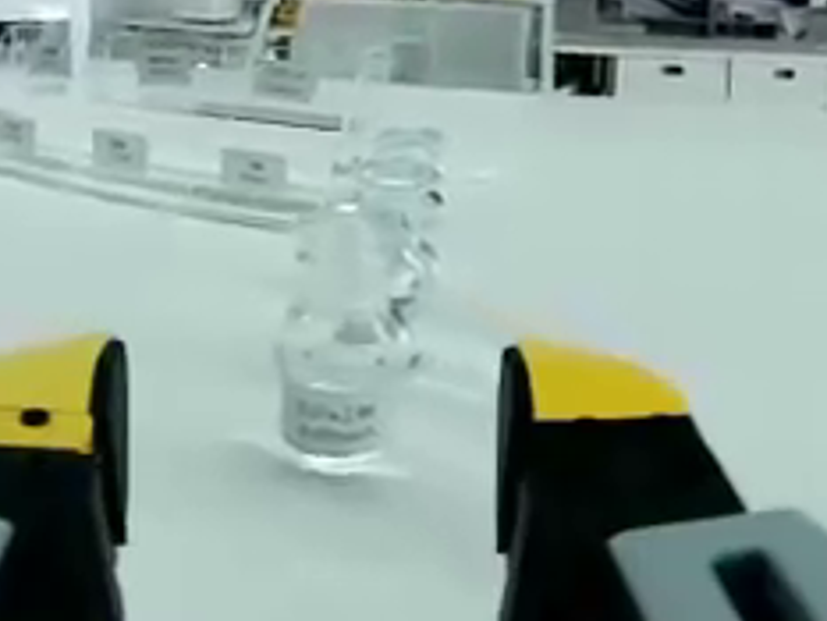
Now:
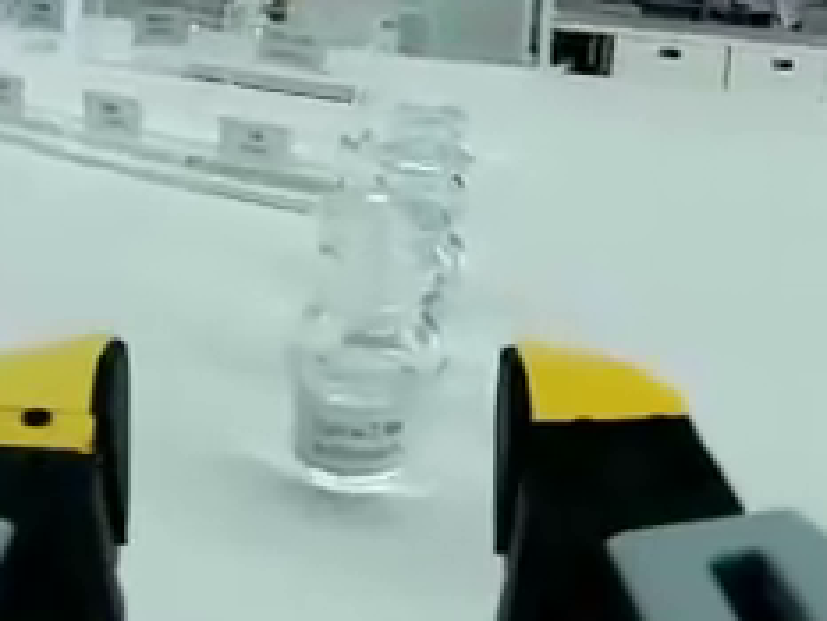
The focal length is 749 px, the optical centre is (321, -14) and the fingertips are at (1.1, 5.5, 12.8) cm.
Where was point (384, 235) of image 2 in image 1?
[353, 240]
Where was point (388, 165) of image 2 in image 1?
[367, 181]
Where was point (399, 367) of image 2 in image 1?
[373, 359]
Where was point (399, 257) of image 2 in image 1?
[368, 260]
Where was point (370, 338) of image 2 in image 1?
[351, 336]
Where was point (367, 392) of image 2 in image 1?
[343, 380]
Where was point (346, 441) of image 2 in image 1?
[326, 424]
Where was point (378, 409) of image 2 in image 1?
[351, 394]
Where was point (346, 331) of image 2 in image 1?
[330, 332]
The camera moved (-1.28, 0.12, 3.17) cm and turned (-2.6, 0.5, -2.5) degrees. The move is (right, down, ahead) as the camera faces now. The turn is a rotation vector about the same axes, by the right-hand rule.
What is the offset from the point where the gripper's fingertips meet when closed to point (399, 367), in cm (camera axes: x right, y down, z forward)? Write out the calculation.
In image 1: (373, 359)
Lens distortion: too large to triangulate
Estimated depth ≈ 19.3 cm
Right of the camera ≈ 2.2 cm
Down from the camera ≈ 10.8 cm
From the fingertips = (right, down, depth) - fingertips = (2.2, 10.8, 19.3) - (1.1, 5.5, 12.8) = (1.1, 5.3, 6.5) cm
If I closed now, would that point be between the fingertips? no
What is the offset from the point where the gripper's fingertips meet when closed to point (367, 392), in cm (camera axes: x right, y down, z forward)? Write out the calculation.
In image 1: (343, 380)
Lens distortion: significant, but it mostly cancels in the depth
With the camera's turn undone = (343, 380) rotated by (2.6, -0.5, 2.5) degrees = (320, 338)
Disparity in y = 338 - 392 = -54 px
Pixels from centre = 338 - (-14) = 352 px
Depth = (focal length × move down - pixels from centre × move ahead) / disparity = (749 × 0.12 - 352 × 3.17) / (-54) = (89.88 - 1115.84) / (-54) = -1025.96 / (-54) = 19.0 cm
Right of the camera ≈ 1.3 cm
Down from the camera ≈ 11.5 cm
From the fingertips = (right, down, depth) - fingertips = (1.3, 11.5, 19.0) - (1.1, 5.5, 12.8) = (0.2, 6.0, 6.2) cm
If I closed now, would that point be between the fingertips? no
